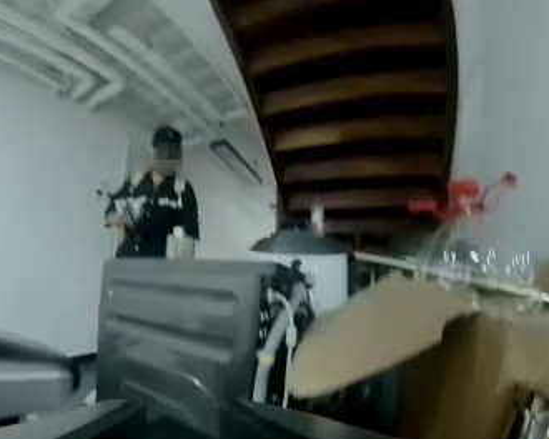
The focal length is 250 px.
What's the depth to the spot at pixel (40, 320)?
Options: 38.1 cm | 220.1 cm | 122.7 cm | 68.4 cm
122.7 cm
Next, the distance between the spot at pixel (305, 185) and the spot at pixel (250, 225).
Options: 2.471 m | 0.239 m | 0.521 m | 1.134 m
2.471 m
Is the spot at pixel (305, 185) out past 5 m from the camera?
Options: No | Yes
No
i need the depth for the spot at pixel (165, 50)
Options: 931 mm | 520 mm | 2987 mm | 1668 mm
1668 mm
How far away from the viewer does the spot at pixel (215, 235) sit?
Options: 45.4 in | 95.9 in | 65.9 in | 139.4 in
139.4 in
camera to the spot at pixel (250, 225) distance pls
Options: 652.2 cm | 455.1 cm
455.1 cm
